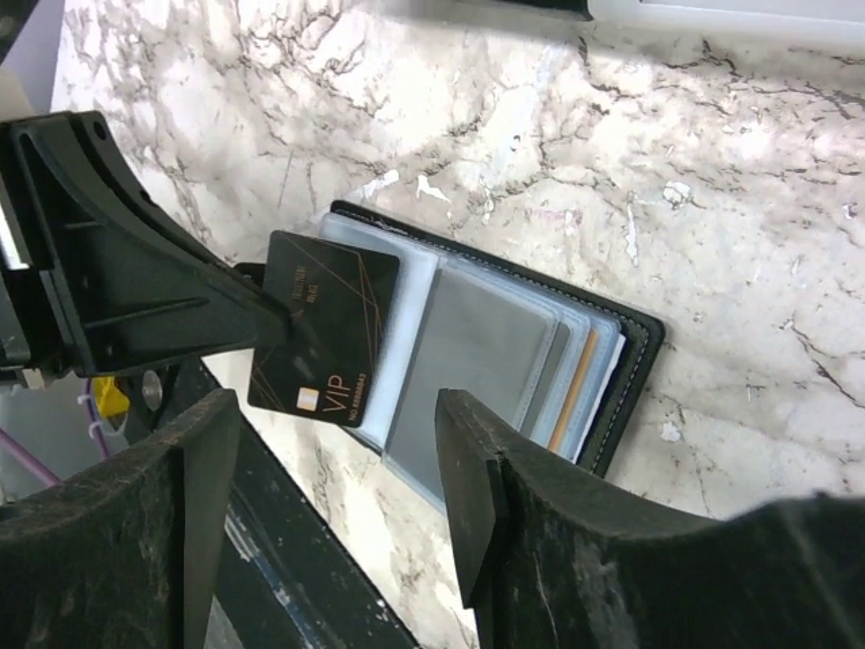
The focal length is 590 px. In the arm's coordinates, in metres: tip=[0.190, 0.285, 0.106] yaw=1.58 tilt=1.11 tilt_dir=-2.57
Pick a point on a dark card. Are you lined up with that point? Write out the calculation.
Dark card: pixel (330, 280)
Going straight down, the gripper lands at: (513, 376)
Offset right in the picture ≈ -0.077 m
Offset up in the picture ≈ 0.037 m
Picture right, in the arm's axes = (cos(yaw), sin(yaw)) = (cos(1.58), sin(1.58)) = (-0.009, 1.000)
Picture up, in the arm's axes = (-sin(yaw), cos(yaw)) = (-1.000, -0.009)
Move = offset right × picture right + offset up × picture up = -0.077 × (-0.009, 1.000) + 0.037 × (-1.000, -0.009) = (-0.036, -0.077) m
Target = tip + move = (0.190, 0.285) + (-0.036, -0.077) = (0.154, 0.208) m
Distance to move = √((-0.036)² + (-0.077)²) = 0.085 m
Lined up (within 0.02 m)? 0.085 ≥ 0.02, so no
